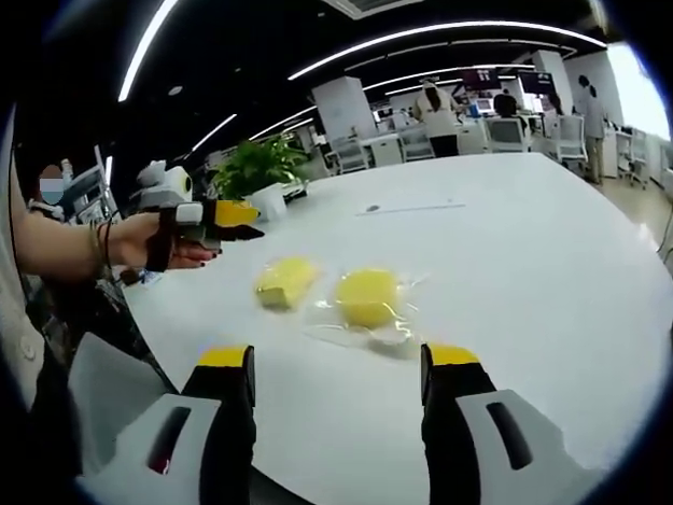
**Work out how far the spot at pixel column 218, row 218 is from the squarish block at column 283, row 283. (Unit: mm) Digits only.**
157

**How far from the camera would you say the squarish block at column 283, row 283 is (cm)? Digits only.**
34.8

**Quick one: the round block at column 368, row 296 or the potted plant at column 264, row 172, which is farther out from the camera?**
potted plant

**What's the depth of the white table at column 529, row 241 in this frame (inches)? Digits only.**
10.9

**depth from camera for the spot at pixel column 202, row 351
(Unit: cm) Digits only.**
31.2

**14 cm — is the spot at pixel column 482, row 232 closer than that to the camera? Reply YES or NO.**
NO

